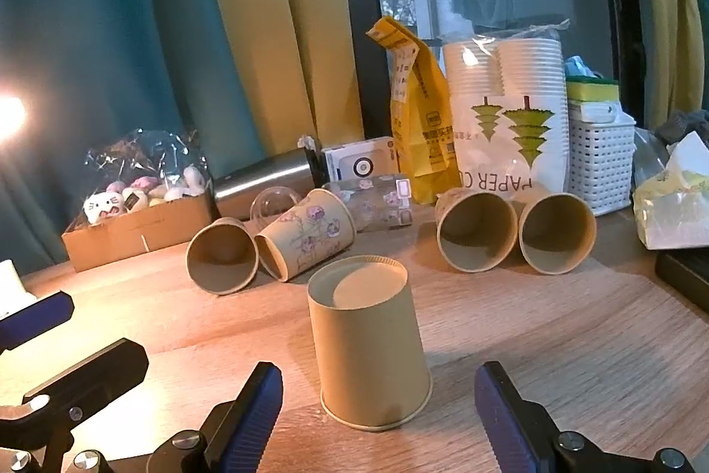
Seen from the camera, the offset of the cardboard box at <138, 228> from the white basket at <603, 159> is 23.6 in left, 2.5 in down and 4.0 in forward.
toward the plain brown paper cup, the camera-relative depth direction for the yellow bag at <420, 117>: closer
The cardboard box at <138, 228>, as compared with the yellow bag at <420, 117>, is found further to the left in the image.
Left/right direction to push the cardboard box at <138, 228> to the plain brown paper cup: right.
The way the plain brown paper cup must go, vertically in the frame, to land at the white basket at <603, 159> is up.
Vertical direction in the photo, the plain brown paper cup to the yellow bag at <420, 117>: up.
